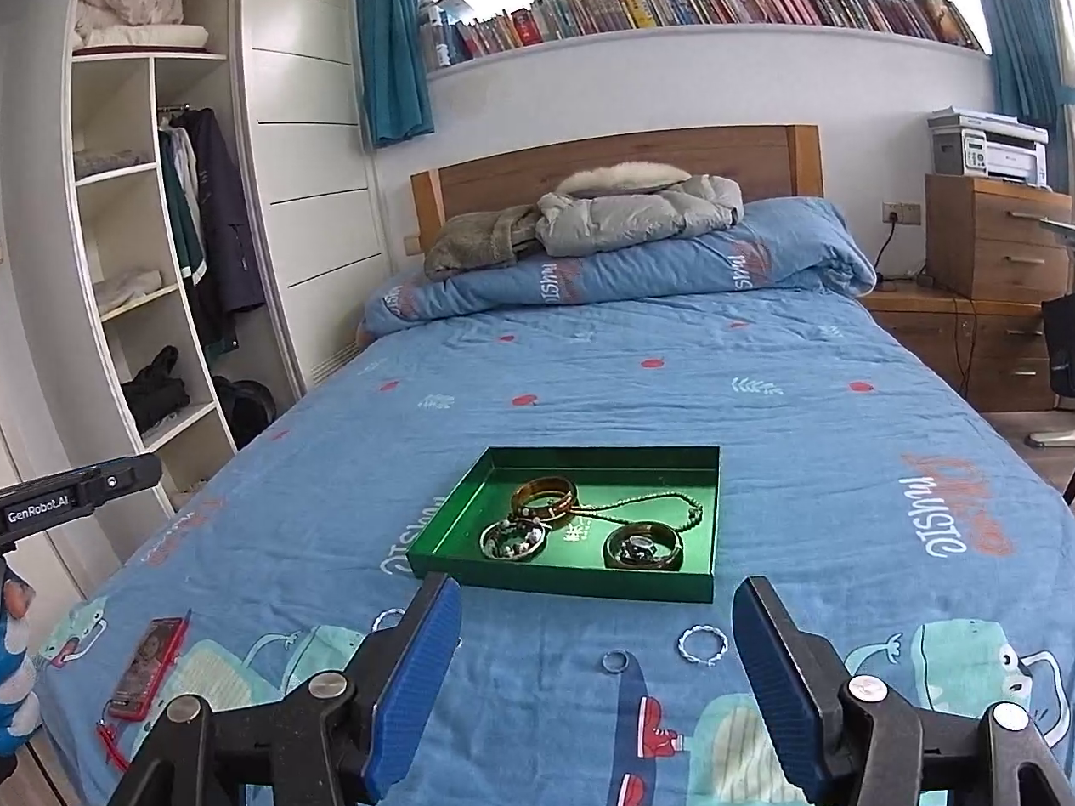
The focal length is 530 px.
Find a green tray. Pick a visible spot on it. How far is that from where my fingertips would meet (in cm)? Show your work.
Where the fingertips would meet: pixel (601, 590), depth ~ 12.9 cm
Green tray: pixel (459, 517), depth ~ 59.3 cm
Ahead = object depth - fingertip depth = 59.3 - 12.9 = 46.4 cm
Right of the fingertips ~ -16.2 cm
Down from the fingertips ~ 4.7 cm
Straight-line distance = sqrt(ahead**2 + right**2 + down**2) = sqrt(46.4**2 + (-16.2)**2 + 4.7**2) = 49.4 cm
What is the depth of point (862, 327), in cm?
108.7
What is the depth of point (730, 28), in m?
1.420
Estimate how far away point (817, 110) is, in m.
1.521
